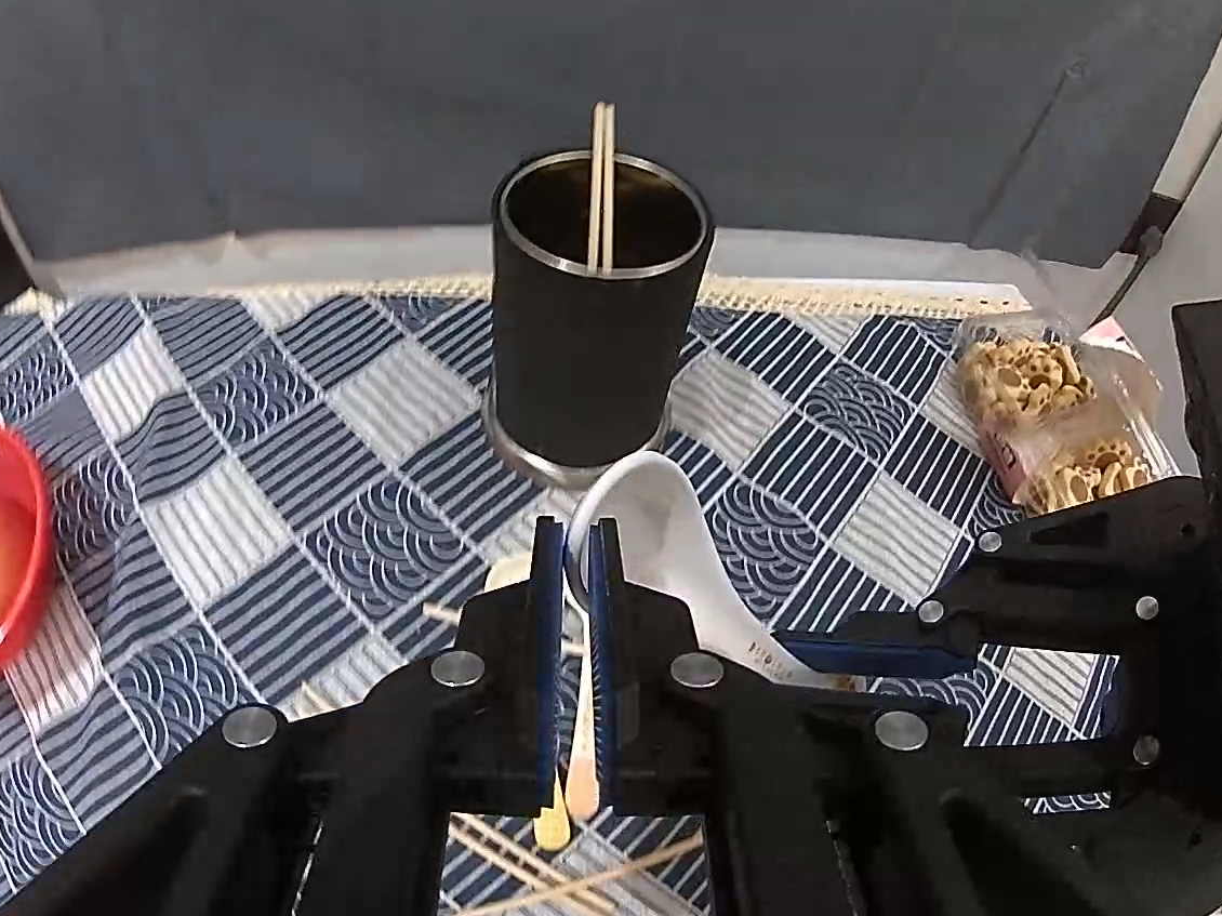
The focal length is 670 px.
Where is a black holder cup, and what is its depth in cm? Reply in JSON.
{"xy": [585, 346], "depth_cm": 30.7}
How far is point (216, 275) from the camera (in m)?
0.508
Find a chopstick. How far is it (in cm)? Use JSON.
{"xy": [658, 859], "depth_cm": 25.6}
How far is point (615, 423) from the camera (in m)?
0.358
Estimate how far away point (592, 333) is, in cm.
30.1
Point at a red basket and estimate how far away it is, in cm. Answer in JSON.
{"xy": [9, 478], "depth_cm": 29.7}
